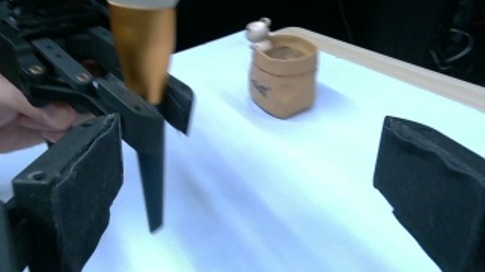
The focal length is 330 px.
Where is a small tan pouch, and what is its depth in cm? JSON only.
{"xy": [282, 87], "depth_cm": 36.6}
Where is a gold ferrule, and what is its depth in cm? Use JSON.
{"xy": [142, 27], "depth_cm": 14.2}
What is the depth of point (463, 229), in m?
0.061
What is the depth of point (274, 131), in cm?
37.1
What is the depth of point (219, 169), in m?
0.330
